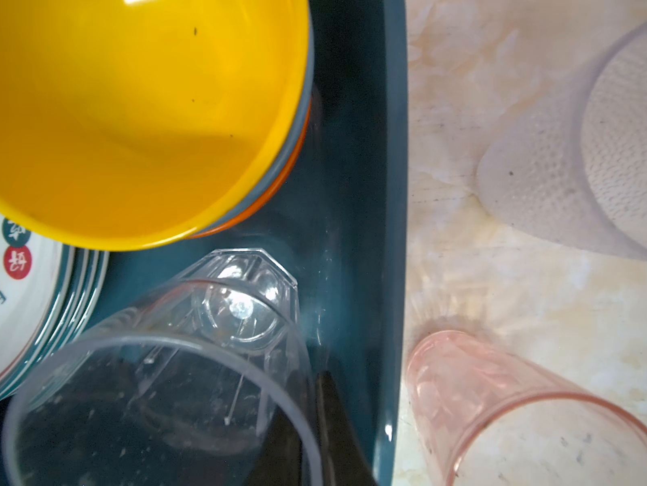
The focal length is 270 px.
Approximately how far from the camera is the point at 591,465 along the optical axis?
9.8 cm

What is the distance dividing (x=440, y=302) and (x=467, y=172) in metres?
0.075

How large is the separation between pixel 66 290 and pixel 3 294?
0.179 ft

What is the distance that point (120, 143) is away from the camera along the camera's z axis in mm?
104

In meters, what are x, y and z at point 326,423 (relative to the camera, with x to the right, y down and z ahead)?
(0.001, 0.043, 0.072)

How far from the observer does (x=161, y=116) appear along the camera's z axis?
112mm

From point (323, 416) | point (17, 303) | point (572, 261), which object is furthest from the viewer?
point (572, 261)

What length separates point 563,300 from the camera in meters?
0.170

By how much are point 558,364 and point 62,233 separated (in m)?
0.245

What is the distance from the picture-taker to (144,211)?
8.4cm

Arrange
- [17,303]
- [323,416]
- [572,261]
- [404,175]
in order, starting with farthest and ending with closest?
[572,261] → [17,303] → [404,175] → [323,416]

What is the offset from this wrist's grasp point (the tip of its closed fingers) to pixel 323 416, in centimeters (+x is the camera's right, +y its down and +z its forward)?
(0.6, -0.3, -2.2)

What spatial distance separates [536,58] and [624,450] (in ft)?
0.584

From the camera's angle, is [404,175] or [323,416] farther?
[404,175]

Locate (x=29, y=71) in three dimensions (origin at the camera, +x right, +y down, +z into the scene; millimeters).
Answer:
(-100, -54, 84)

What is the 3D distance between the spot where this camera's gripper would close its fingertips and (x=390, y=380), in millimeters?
30

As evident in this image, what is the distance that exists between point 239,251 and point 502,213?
0.478 feet

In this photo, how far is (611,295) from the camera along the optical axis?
0.169m

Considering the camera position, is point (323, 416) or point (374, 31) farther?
point (374, 31)

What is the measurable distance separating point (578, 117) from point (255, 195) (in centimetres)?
10.4

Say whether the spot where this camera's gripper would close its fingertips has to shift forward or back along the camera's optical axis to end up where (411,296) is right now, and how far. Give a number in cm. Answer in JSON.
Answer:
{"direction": "forward", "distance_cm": 7.4}

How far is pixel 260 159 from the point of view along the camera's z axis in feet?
0.241

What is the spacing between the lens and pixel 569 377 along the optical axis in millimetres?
173

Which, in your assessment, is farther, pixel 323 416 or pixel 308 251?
pixel 308 251

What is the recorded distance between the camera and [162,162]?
0.351 feet

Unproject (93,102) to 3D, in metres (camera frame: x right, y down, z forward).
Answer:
(-0.090, -0.051, 0.099)

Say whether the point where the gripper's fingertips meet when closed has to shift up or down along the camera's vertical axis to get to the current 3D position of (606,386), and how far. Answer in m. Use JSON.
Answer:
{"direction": "down", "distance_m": 0.032}
